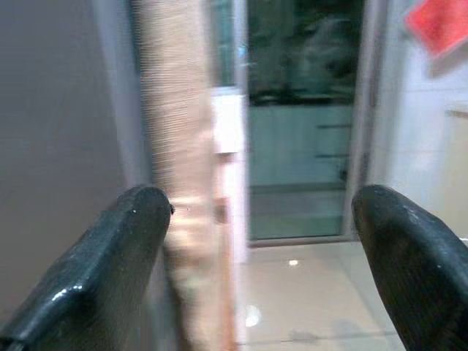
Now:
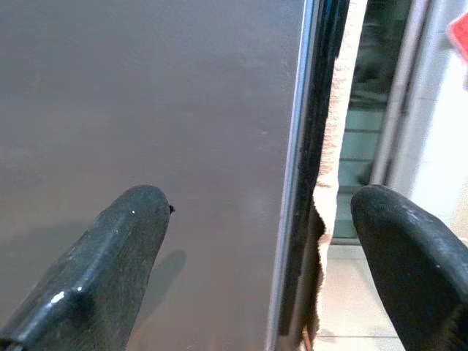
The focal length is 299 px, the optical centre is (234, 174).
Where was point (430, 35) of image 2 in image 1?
[388, 27]
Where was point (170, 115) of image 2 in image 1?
out of view
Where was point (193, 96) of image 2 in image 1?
out of view
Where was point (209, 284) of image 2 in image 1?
hidden
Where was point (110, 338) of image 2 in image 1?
on the gripper
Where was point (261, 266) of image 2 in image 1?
hidden
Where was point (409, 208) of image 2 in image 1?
on the gripper
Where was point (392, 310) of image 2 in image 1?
on the gripper
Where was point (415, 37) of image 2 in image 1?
[375, 30]
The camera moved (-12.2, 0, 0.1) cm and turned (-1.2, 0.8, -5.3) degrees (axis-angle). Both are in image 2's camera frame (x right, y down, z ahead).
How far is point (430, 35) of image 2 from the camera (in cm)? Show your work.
Same point in image 1: (388, 27)
Lens distortion: small
Without the rotation = (388, 27) rotated by (1.2, -0.8, 5.3) degrees = (397, 35)
Parallax in x = 397 − 430 = -33 px
Pixels from centre = 397 − 234 = 163 px
Depth = (focal length × move right − pixels from centre × move ahead) / parallax = (299 × (-12.2) − 163 × 0.1) / (-33) = (-3647.8 − 16.3) / (-33) = -3664.1 / (-33) = 111.0 cm
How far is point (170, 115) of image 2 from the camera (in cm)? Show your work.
Same point in image 1: out of view, so can't triangulate
Depth by eye ≈ 16.9 cm
